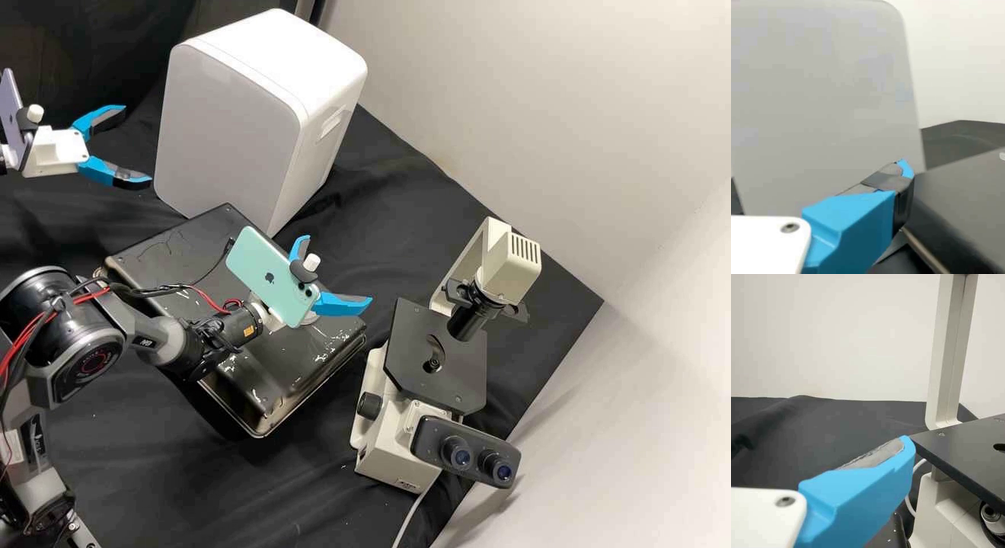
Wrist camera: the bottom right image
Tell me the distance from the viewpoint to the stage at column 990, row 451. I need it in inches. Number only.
10.0
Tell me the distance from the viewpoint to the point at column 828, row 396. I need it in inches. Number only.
49.4
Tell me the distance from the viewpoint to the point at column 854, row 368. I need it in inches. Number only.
46.6
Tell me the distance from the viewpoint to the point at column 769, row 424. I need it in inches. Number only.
31.7
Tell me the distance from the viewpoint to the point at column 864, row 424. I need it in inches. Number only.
34.5
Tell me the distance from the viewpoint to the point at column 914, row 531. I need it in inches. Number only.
13.9
